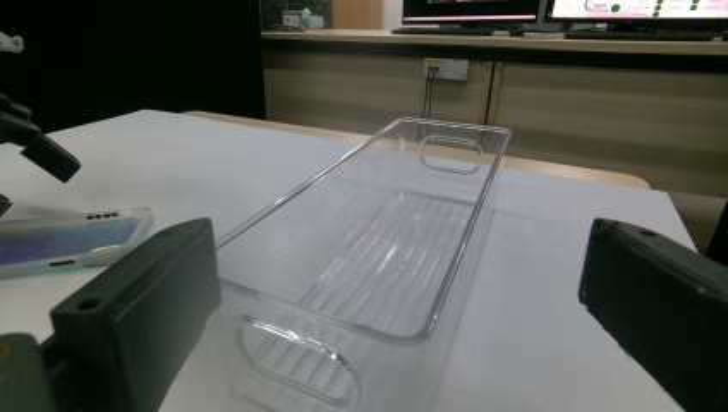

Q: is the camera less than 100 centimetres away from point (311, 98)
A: no
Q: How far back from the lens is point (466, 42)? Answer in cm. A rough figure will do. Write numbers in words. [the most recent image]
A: one hundred thirteen centimetres
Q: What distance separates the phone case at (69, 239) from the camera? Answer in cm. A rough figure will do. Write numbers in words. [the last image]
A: thirty centimetres
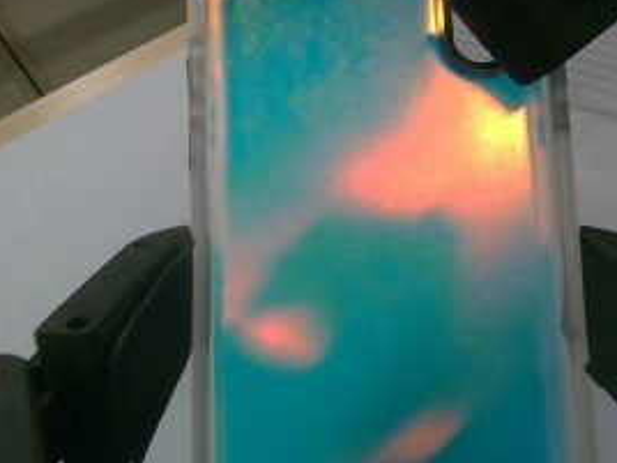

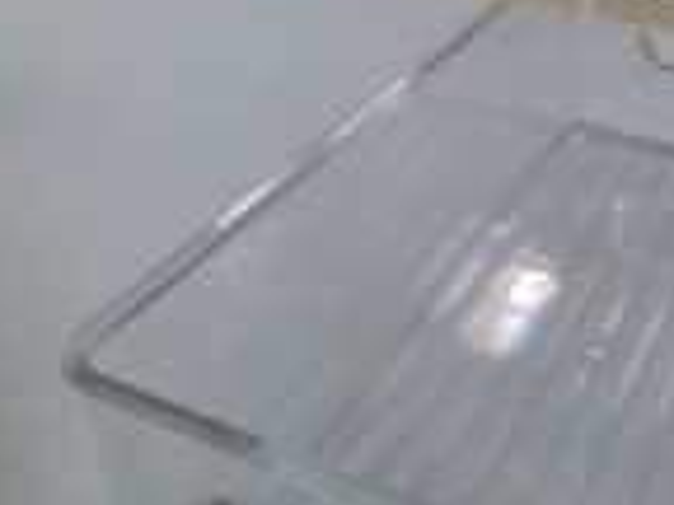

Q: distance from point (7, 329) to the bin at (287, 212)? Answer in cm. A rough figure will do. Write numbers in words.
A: twelve centimetres
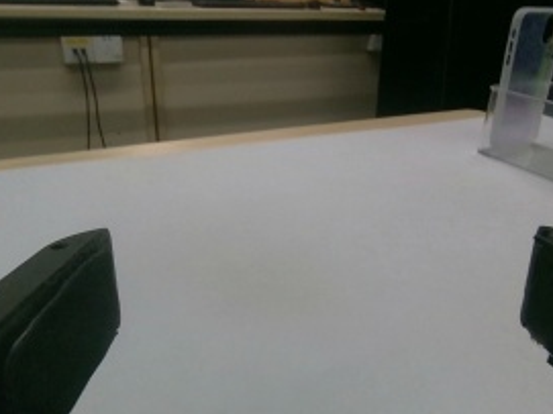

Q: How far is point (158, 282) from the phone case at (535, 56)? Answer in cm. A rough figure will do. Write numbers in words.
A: forty-five centimetres
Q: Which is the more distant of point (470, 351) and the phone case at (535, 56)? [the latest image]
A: the phone case at (535, 56)
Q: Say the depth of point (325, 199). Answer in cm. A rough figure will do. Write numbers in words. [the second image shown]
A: nine centimetres
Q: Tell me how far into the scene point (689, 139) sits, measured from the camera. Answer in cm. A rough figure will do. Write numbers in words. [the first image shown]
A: one hundred twenty-eight centimetres
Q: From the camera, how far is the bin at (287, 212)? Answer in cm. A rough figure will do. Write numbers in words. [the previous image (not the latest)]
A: nineteen centimetres
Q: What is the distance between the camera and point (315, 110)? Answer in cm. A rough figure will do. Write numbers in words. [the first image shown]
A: one hundred seventy-six centimetres
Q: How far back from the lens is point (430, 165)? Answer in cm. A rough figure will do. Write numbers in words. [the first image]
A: thirty-five centimetres
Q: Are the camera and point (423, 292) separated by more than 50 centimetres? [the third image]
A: no
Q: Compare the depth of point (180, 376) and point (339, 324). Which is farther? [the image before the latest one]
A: point (339, 324)
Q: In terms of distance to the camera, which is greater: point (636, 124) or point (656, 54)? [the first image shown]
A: point (636, 124)
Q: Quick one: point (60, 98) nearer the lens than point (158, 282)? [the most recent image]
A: no
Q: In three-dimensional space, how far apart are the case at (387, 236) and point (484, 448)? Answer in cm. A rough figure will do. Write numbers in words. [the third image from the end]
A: four centimetres
